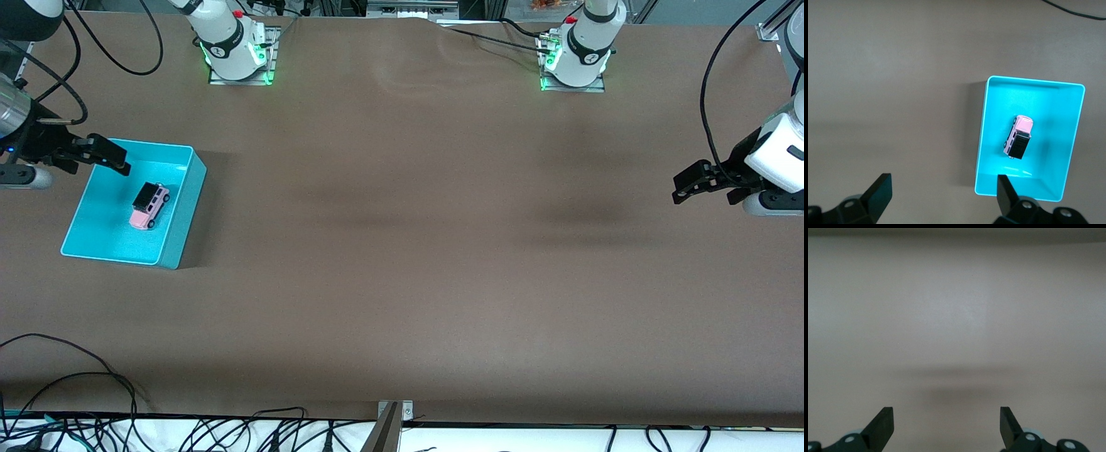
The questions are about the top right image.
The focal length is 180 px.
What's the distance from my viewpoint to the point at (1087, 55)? 52.1 centimetres.
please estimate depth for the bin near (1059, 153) Its depth is about 50.5 centimetres.
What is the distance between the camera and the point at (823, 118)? The camera is 56.8 centimetres from the point at (823, 118).
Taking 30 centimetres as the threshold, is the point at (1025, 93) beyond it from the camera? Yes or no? yes
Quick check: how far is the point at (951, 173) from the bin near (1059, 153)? Somewhere around 33.0 centimetres.
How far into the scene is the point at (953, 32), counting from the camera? Roughly 52.0 centimetres from the viewpoint.
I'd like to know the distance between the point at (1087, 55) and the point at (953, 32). ~39.6 centimetres
